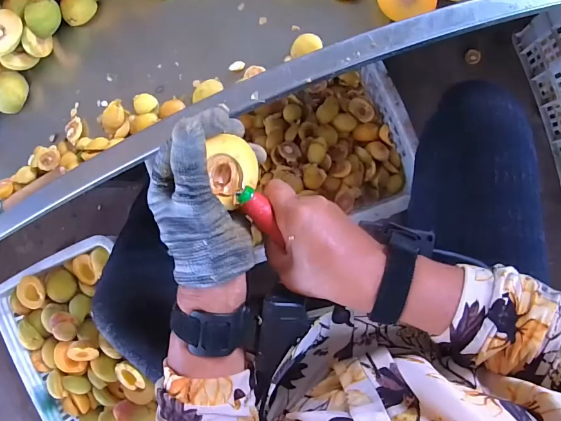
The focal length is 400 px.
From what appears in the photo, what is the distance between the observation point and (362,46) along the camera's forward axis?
33.9 centimetres

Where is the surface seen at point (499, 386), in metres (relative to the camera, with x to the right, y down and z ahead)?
(0.167, 0.124, 0.241)

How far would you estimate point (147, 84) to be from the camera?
424mm

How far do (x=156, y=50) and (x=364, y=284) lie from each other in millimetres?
352

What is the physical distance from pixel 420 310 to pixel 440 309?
0.015 m

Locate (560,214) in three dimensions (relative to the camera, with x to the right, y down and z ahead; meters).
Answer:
(0.648, -0.007, 0.744)

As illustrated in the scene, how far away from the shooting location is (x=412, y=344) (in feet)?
1.062

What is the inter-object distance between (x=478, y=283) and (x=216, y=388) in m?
0.214

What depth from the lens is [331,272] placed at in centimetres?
27.0

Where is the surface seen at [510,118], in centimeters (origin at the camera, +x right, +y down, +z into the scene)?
(24.9, -10.1, 36.6)

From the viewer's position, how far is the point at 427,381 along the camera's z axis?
9.24 inches

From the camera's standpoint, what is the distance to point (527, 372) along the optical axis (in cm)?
23.2

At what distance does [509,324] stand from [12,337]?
80.9cm

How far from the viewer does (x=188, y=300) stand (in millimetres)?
277

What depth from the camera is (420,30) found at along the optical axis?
13.09 inches

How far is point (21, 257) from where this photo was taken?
912 mm
